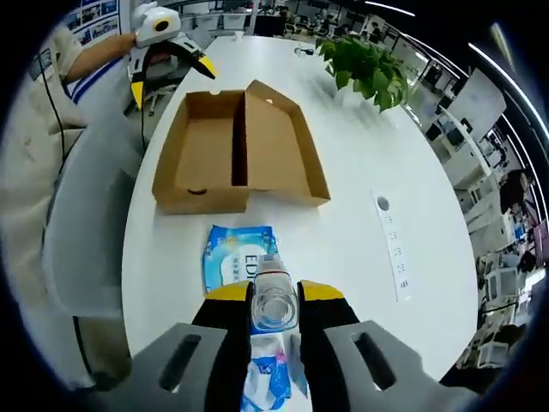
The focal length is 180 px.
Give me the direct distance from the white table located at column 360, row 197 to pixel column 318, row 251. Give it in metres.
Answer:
Somewhere around 0.177 metres.
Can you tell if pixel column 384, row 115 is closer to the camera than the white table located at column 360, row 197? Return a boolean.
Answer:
false
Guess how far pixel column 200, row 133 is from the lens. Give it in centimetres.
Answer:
About 40.6 centimetres.
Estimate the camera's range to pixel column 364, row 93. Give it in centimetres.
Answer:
48.0 centimetres from the camera.
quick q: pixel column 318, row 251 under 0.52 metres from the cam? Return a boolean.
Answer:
true
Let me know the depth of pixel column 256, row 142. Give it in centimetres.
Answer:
Maybe 31.5 centimetres.
